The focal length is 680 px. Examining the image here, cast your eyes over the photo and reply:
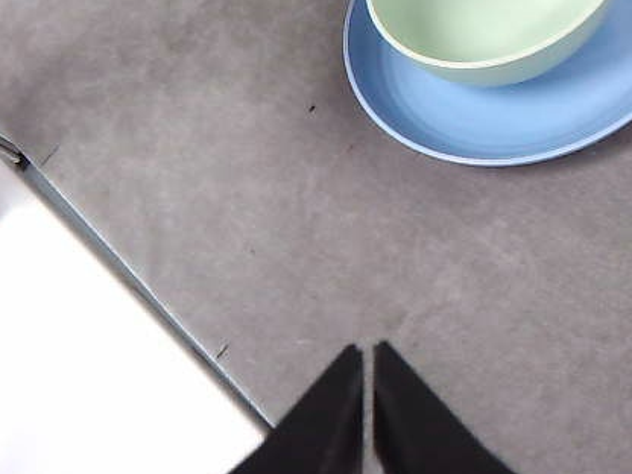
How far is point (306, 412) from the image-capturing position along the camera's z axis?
0.316 ft

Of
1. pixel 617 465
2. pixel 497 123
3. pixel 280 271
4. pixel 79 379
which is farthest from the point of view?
pixel 79 379

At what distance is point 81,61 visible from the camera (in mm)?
540

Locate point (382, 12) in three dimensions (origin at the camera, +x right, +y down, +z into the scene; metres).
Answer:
(0.037, -0.126, 0.377)

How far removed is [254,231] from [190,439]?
0.122 m

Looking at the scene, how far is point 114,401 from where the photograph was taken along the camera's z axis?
41.6cm

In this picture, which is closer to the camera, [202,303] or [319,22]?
[202,303]

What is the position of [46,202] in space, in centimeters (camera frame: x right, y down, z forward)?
(-19.0, -2.5, 50.2)

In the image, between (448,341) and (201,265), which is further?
(201,265)

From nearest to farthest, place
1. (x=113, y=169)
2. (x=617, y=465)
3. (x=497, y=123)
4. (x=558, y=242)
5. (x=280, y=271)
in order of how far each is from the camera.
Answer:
(x=617, y=465)
(x=558, y=242)
(x=497, y=123)
(x=280, y=271)
(x=113, y=169)

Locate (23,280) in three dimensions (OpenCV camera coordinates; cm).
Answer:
(-19.6, 2.9, 48.1)

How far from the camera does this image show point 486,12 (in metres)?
0.397

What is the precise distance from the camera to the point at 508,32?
38.8 centimetres

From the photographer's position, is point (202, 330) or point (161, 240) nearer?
point (202, 330)

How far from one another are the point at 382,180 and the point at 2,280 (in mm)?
277

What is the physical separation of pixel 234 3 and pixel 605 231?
308 millimetres

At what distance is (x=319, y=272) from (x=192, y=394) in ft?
0.323

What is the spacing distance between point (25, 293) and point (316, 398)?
0.422m

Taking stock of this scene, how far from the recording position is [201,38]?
0.494 metres

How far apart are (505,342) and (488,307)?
1.9cm

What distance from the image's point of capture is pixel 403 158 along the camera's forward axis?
393 mm

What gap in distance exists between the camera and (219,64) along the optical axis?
0.478 meters

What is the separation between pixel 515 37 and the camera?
15.11 inches
